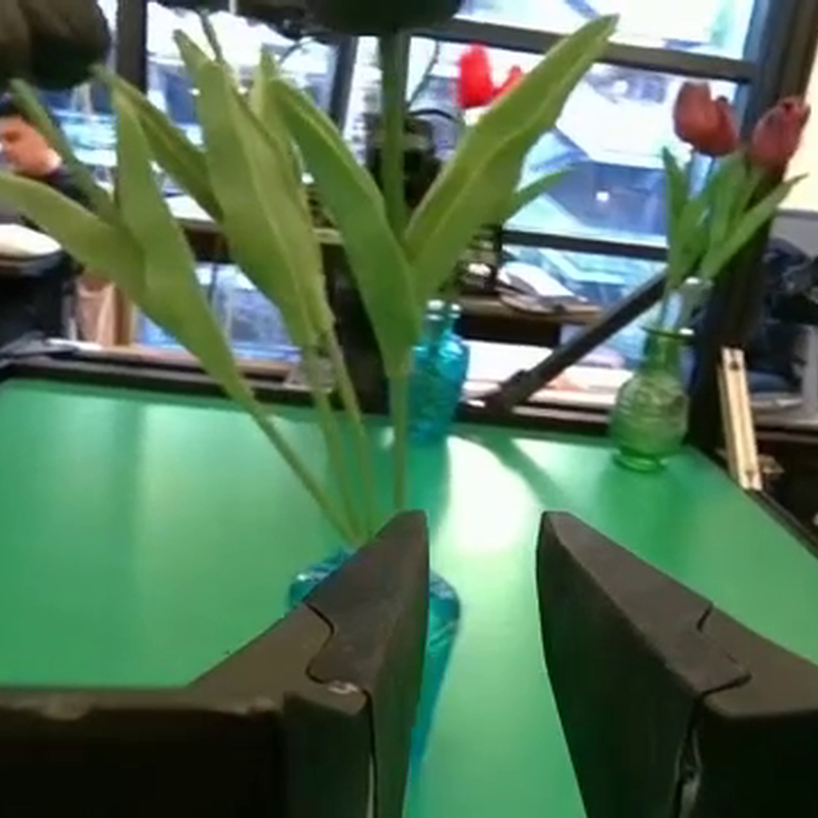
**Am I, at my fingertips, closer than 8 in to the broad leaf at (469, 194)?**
yes

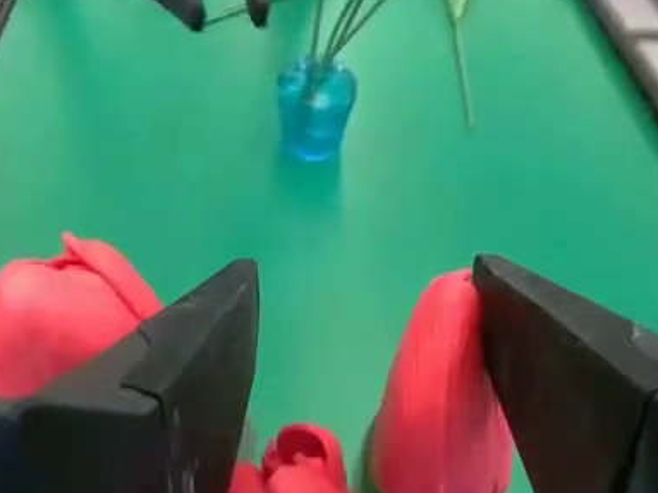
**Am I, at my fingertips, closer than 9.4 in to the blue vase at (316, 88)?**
no

